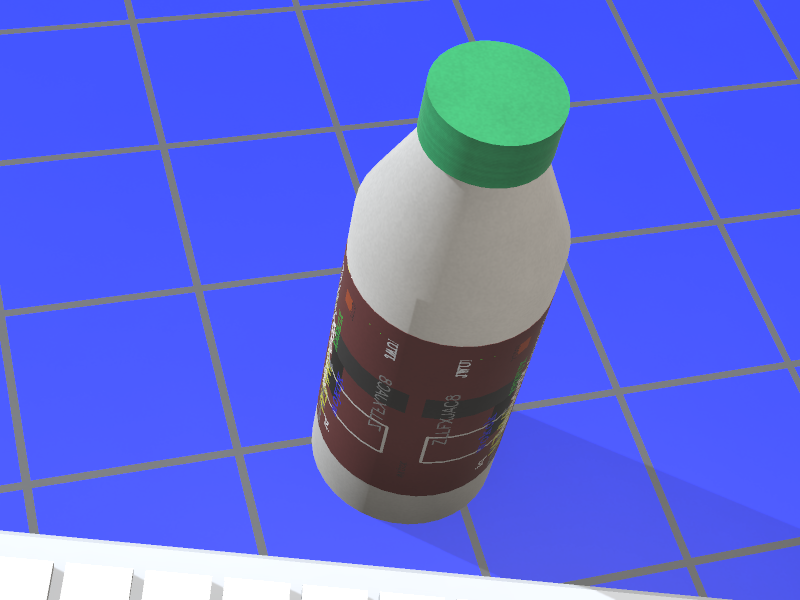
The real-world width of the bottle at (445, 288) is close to 4.8 centimeters.
